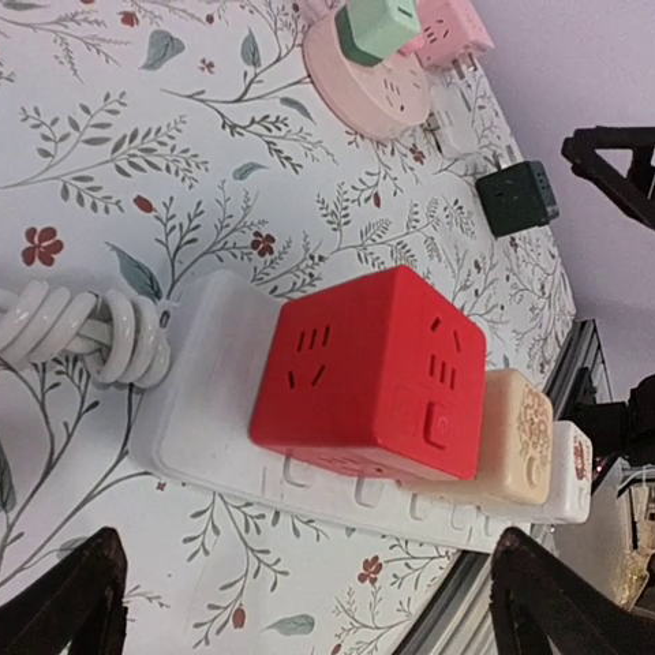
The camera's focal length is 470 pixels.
- Which horizontal direction in the frame leads the red cube-shaped plug to the white plastic power strip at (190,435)?
(A) right
(B) left
- B
- Depth relative to the camera, the white plastic power strip vs the pink socket cube at (453,30): closer or farther?
(A) farther
(B) closer
- B
- is the pink socket cube at (453,30) left or right of the white plastic power strip in this picture?
(A) right
(B) left
- A
